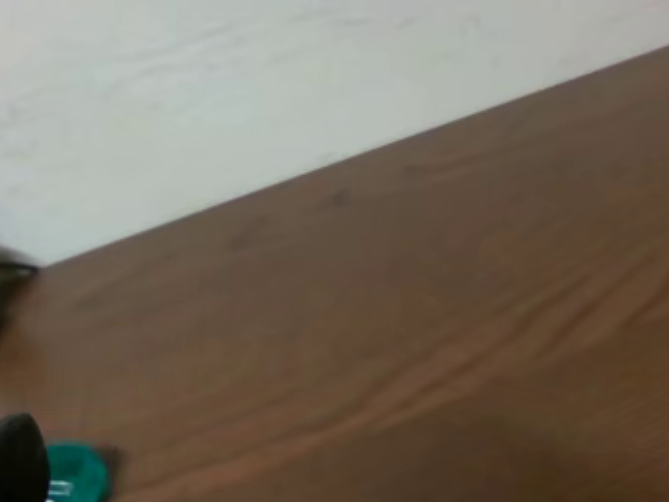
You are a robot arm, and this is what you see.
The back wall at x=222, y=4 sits 52 centimeters from the camera.
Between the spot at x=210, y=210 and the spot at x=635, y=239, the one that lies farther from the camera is the spot at x=210, y=210.
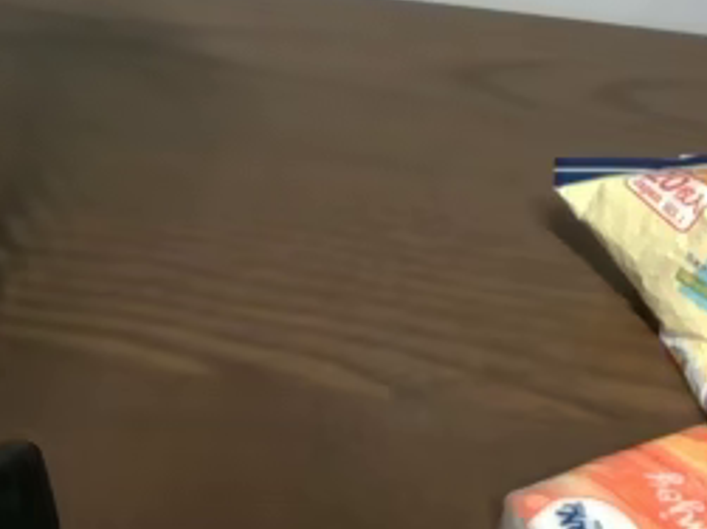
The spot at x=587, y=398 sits 32 centimeters from the camera.
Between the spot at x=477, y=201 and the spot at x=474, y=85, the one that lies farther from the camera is the spot at x=474, y=85.
